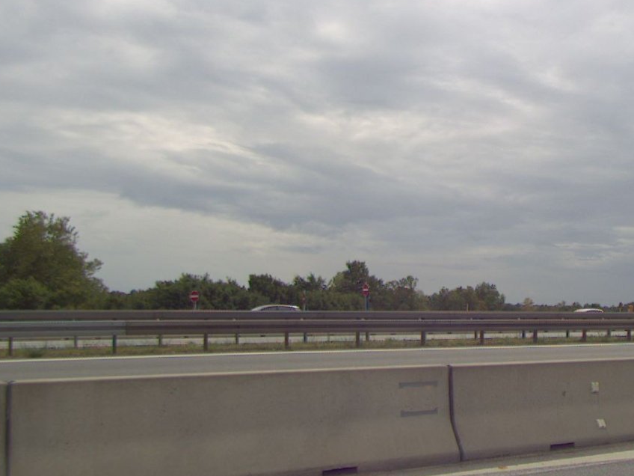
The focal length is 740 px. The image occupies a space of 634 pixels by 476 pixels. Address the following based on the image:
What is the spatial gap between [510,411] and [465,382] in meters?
0.56

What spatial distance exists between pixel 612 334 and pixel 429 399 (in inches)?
722

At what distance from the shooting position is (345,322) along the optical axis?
19270mm

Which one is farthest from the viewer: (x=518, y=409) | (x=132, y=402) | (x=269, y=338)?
(x=269, y=338)

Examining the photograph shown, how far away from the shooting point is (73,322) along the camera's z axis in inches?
667

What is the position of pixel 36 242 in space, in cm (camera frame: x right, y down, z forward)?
(-2289, 52, 6670)

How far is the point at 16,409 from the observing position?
536cm

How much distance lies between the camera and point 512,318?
21.2 meters

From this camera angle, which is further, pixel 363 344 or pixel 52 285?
pixel 52 285

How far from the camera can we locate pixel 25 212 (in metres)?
68.6

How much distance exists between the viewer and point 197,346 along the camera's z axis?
57.8 feet

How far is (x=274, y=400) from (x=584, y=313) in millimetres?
22705

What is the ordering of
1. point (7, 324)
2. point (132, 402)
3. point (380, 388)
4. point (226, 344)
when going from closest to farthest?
point (132, 402)
point (380, 388)
point (7, 324)
point (226, 344)

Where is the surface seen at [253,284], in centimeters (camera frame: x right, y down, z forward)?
(-517, 387, 6465)

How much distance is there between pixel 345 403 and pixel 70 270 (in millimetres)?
65103

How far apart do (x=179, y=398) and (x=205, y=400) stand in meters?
0.19

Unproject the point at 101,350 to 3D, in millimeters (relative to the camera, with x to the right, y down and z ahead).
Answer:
(-4403, 2287, 16318)

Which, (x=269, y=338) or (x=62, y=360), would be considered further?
(x=269, y=338)

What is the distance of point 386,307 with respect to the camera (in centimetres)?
2000

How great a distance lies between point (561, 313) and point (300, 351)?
9.85 m

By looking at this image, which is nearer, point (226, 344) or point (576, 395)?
point (576, 395)

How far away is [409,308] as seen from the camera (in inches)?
796

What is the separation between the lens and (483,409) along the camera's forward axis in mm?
6724
